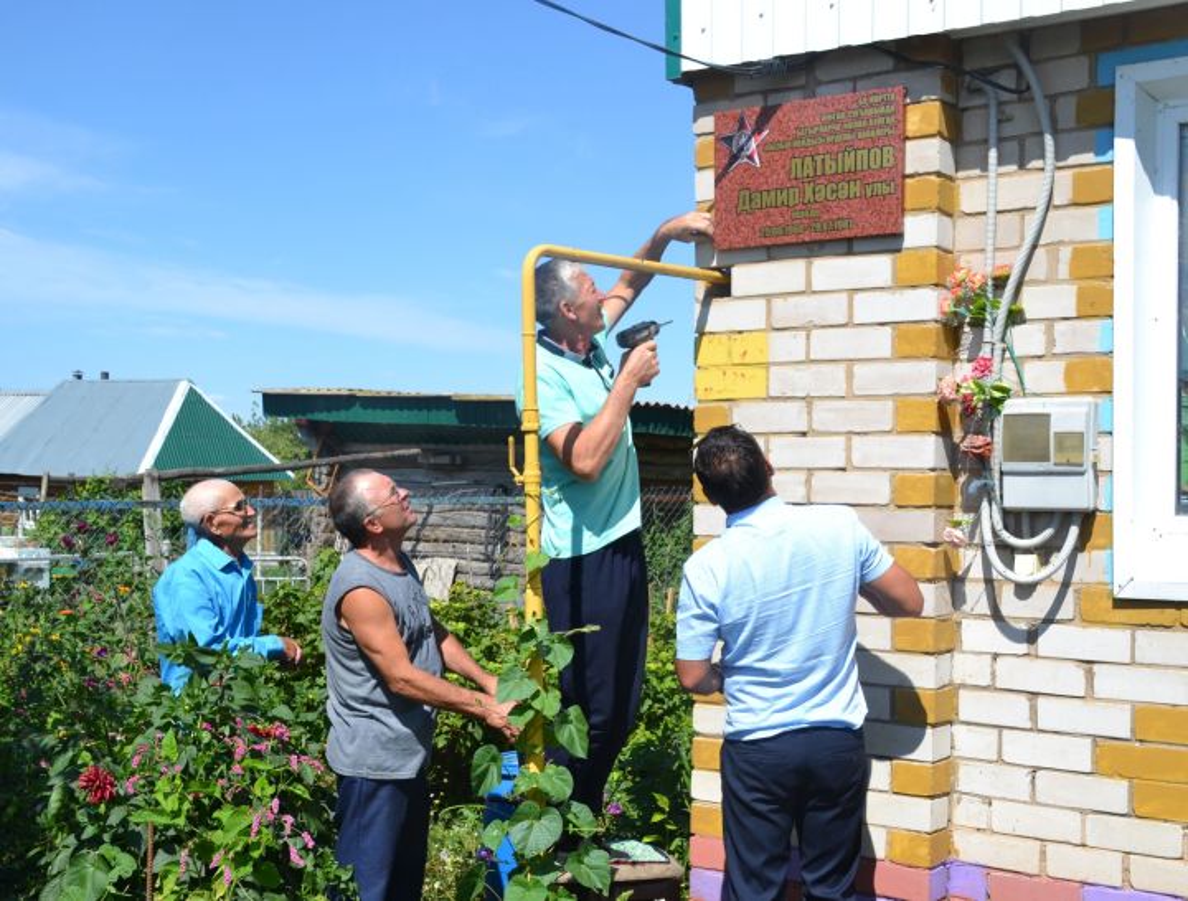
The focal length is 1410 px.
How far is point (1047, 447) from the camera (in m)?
4.121
